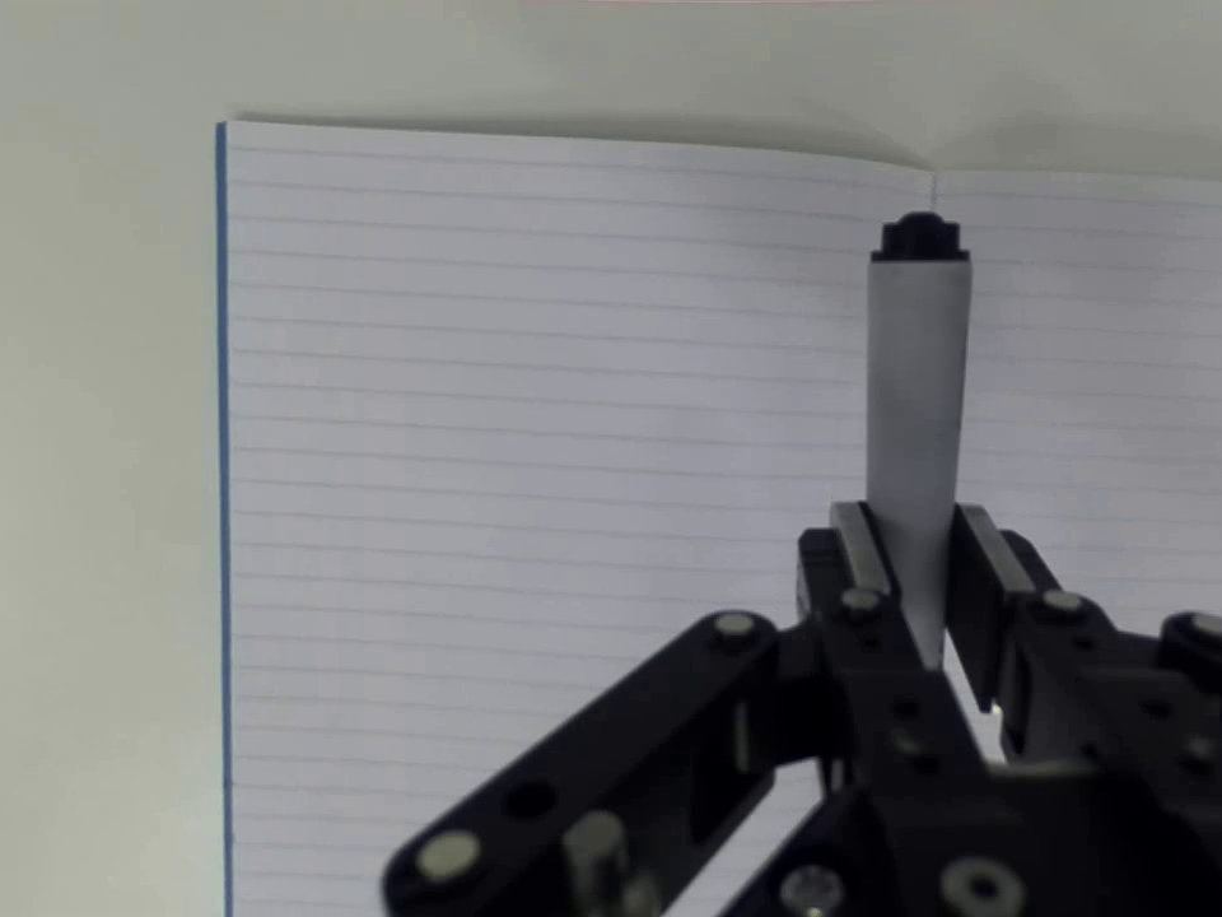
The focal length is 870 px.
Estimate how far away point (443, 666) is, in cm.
22.6
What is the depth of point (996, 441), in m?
0.228
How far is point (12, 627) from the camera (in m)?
0.219
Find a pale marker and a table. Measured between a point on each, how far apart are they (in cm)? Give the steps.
Pale marker: at (915, 375), depth ≈ 14.8 cm
Table: at (77, 511), depth ≈ 21.7 cm
Gap in the image plane ≈ 19.7 cm
Depth gap = 21.7 - 14.8 = 6.9 cm
Total distance = √(gap in the image plane² + depth gap²) = √(19.7² + 6.9²) = 20.9 cm
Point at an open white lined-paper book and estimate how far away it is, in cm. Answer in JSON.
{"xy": [508, 446], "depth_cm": 22.0}
